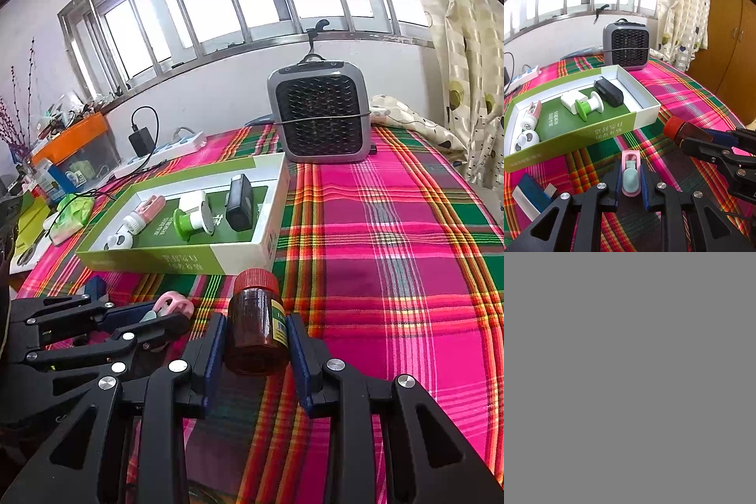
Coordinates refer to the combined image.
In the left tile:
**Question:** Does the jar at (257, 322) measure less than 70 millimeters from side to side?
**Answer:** Yes.

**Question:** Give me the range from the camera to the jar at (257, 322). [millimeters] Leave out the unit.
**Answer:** 106

